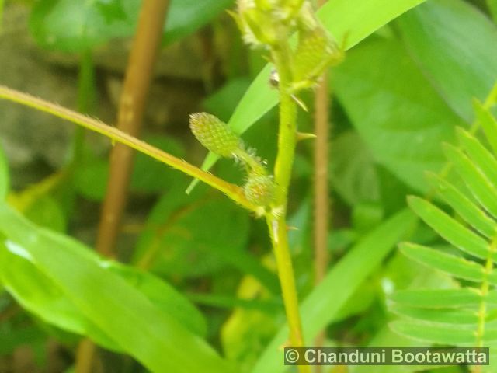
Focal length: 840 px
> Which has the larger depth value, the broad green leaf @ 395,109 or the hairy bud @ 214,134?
the broad green leaf
